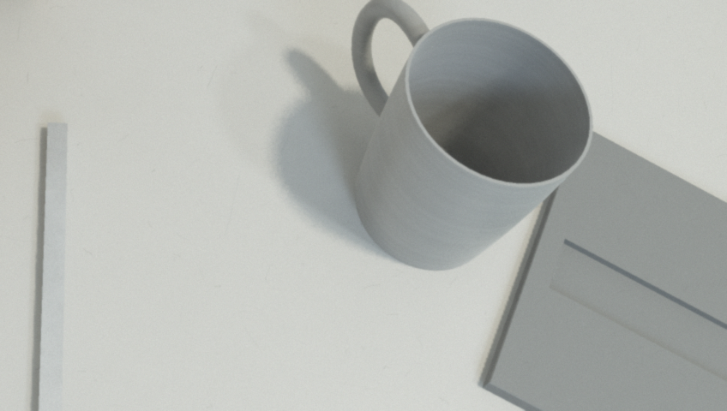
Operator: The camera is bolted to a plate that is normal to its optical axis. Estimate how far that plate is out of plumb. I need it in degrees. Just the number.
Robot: 57
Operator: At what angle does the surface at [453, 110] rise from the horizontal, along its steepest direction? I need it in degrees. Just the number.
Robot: 85
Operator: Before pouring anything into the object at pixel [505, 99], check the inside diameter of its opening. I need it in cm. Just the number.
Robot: 8.0
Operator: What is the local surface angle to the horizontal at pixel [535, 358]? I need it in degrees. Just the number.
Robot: 0
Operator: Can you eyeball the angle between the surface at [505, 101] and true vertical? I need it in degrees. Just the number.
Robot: 3
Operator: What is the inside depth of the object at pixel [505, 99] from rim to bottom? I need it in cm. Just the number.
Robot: 9.0
